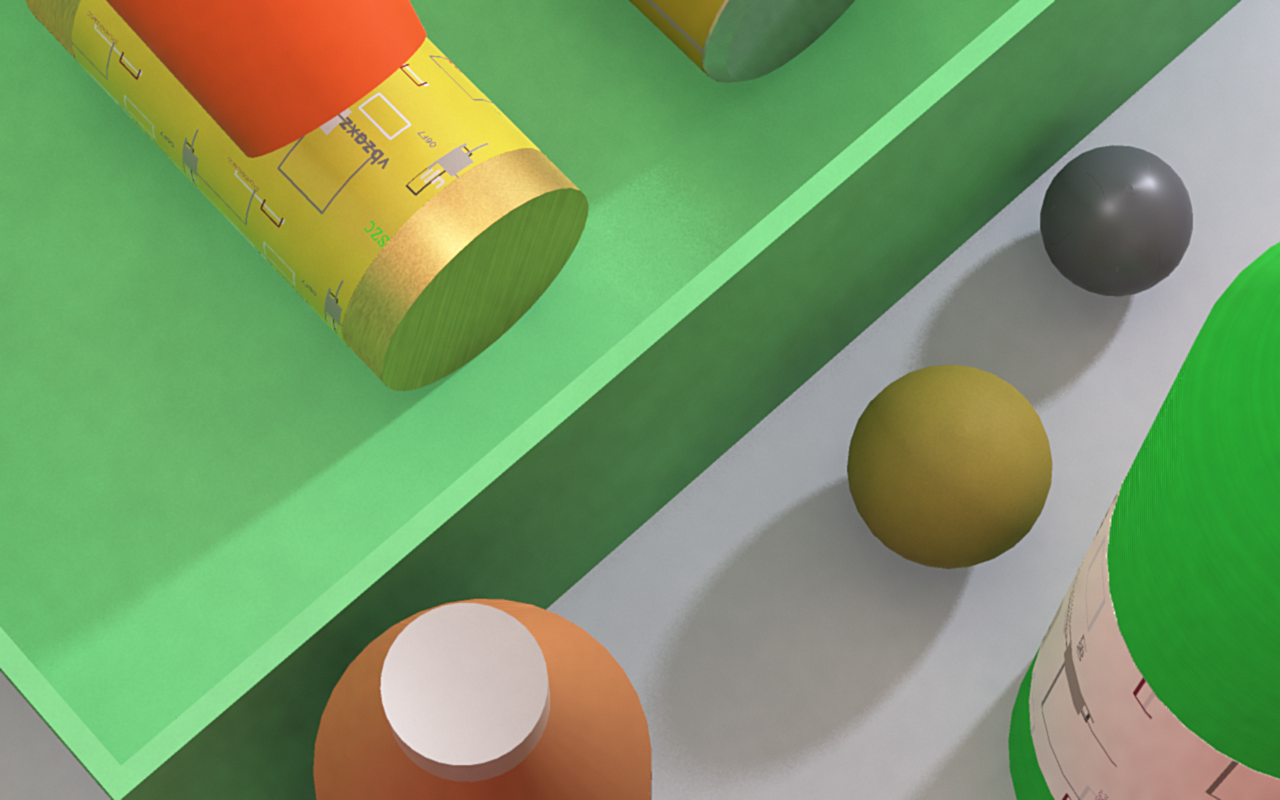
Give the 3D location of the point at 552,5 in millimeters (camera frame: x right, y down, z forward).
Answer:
(-24, -110, 754)

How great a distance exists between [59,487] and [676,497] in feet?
0.528

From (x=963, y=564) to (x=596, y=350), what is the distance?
0.116 meters

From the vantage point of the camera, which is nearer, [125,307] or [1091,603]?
[1091,603]

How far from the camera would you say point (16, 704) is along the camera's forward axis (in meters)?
0.686

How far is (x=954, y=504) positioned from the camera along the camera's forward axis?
2.156 feet

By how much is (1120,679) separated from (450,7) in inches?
12.09

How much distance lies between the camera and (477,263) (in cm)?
66.6

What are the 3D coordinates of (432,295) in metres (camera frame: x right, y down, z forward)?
(-0.051, -0.026, 0.660)

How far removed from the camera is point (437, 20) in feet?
2.470

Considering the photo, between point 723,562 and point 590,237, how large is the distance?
0.097 metres

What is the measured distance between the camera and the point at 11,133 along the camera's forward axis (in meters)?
0.740

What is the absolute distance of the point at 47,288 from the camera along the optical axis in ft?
2.374

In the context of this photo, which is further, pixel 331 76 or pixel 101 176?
pixel 101 176

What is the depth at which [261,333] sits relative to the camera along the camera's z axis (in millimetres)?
719

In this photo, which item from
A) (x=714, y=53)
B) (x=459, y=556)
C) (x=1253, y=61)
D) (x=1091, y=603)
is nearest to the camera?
(x=1091, y=603)

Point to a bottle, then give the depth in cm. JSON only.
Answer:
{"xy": [484, 713], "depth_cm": 48.2}

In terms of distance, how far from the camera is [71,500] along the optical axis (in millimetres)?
702
